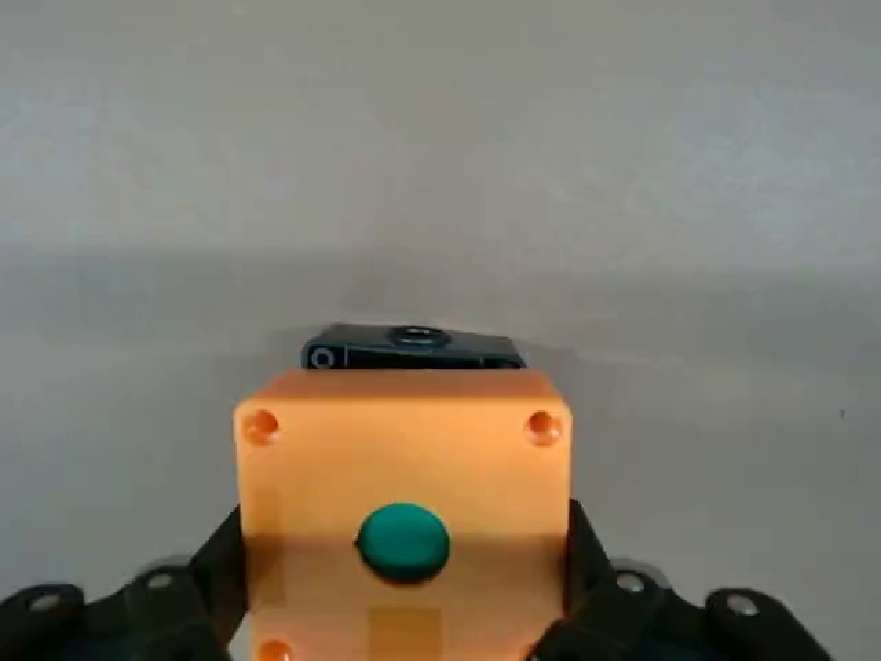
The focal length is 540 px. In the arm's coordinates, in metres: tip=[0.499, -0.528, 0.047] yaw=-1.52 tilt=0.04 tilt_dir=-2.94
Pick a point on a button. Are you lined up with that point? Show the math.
Button: pixel (402, 541)
Where the gripper would land: (414, 511)
Offset right in the picture ≈ -0.001 m
Offset up in the picture ≈ 0.007 m (as if seen from straight overhead; perspective puts the point's pixel below the landing spot)
Picture right, in the arm's axes = (cos(yaw), sin(yaw)) = (cos(-1.52), sin(-1.52)) = (0.051, -0.999)
Picture up, in the arm's axes = (-sin(yaw), cos(yaw)) = (0.999, 0.051)
Move = offset right × picture right + offset up × picture up = -0.001 × (0.051, -0.999) + 0.007 × (0.999, 0.051) = (0.007, 0.001) m
Goal = tip + move = (0.499, -0.528) + (0.007, 0.001) = (0.506, -0.527) m
Distance to move = √(0.007² + 0.001²) = 0.007 m
Lined up (within 0.02 m)? 0.007 < 0.02, so yes
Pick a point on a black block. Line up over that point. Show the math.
Black block: pixel (413, 347)
Where the gripper would land: (414, 511)
Offset right in the picture ≈ -0.001 m
Offset up in the picture ≈ 0.044 m
Picture right, in the arm's axes = (cos(yaw), sin(yaw)) = (cos(-1.52), sin(-1.52)) = (0.051, -0.999)
Picture up, in the arm's axes = (-sin(yaw), cos(yaw)) = (0.999, 0.051)
Move = offset right × picture right + offset up × picture up = -0.001 × (0.051, -0.999) + 0.044 × (0.999, 0.051) = (0.044, 0.003) m
Goal = tip + move = (0.499, -0.528) + (0.044, 0.003) = (0.543, -0.525) m
Distance to move = √(0.044² + 0.003²) = 0.044 m
Lined up to begin with (within 0.02 m)? 0.044 ≥ 0.02, so no
